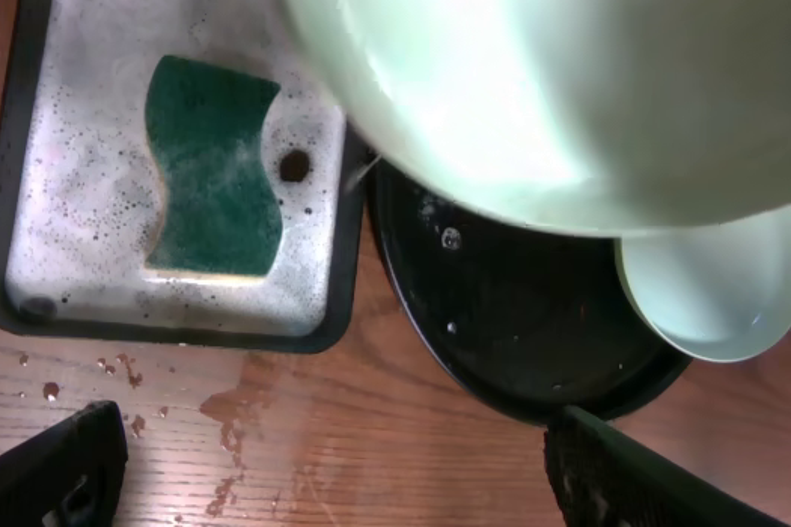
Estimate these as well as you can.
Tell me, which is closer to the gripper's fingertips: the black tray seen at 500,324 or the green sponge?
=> green sponge
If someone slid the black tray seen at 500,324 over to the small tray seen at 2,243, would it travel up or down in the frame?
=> up
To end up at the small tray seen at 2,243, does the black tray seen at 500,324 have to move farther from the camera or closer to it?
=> closer
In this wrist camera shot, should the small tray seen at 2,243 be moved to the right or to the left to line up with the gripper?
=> right
